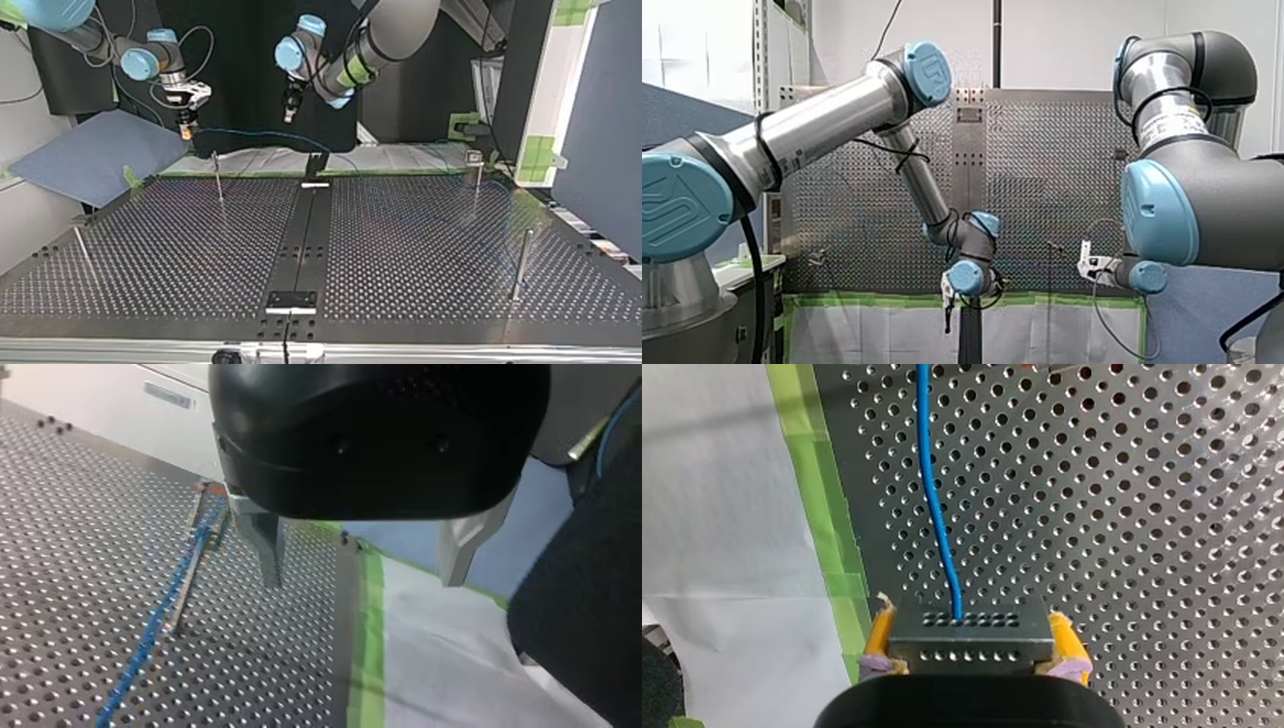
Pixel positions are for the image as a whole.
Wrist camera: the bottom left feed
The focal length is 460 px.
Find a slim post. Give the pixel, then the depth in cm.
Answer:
(182, 604), 45.6 cm

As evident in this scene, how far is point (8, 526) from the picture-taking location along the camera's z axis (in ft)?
1.651

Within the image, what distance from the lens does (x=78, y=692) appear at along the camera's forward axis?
37.2cm

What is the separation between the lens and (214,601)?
0.534 m

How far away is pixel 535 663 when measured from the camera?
769 mm

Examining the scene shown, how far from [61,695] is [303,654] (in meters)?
0.239

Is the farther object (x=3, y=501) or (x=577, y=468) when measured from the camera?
(x=577, y=468)

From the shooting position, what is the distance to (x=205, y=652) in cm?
46.4

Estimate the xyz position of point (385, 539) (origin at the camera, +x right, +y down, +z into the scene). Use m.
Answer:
(0.131, -0.047, 1.018)

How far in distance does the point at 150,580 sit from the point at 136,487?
224 mm

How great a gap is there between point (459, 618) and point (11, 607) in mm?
617

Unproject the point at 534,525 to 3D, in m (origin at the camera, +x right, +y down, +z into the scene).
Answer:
(0.486, -0.082, 1.081)

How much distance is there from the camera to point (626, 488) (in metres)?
0.595

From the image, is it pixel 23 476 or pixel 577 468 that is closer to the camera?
pixel 23 476

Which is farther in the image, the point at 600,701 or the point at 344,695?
the point at 600,701

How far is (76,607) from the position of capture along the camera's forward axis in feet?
1.462

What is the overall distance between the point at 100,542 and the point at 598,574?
2.152ft

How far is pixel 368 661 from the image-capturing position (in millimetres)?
552
